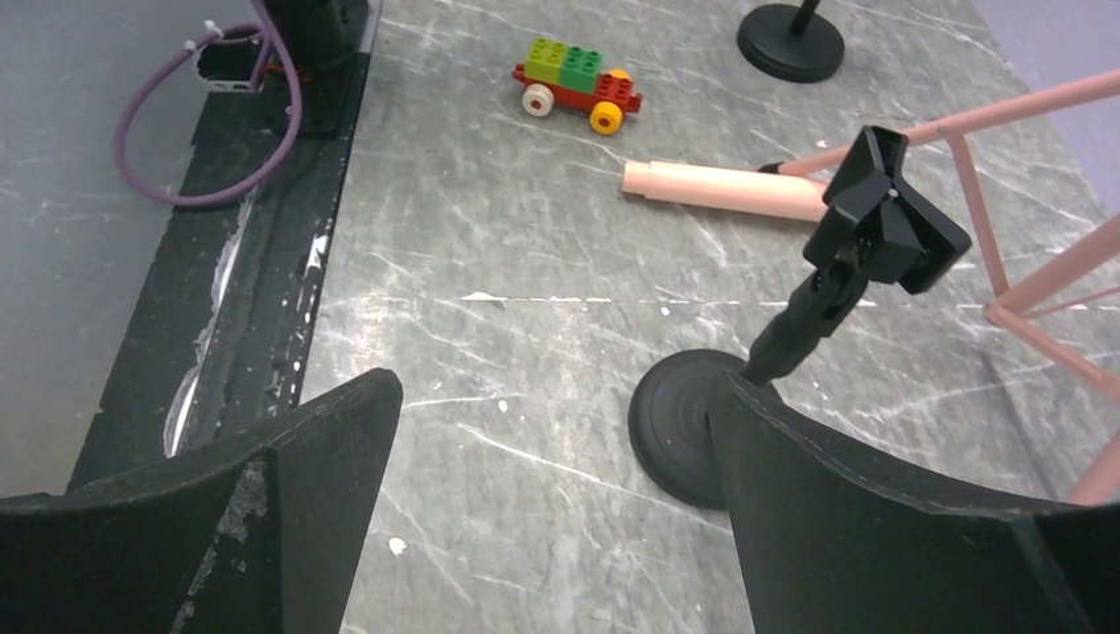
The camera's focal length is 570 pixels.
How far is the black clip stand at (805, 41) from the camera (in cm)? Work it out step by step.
True size ~ 11.4 cm
Edges: (737, 41), (843, 41)
Size in pixels = 843 - 737 = 106 px
Distance = focal length * true size / size in pixels = 570 * 11.4 / 106 = 61.3 cm
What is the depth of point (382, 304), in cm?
41.6
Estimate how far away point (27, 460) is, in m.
0.337
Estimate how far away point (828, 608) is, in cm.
8.0
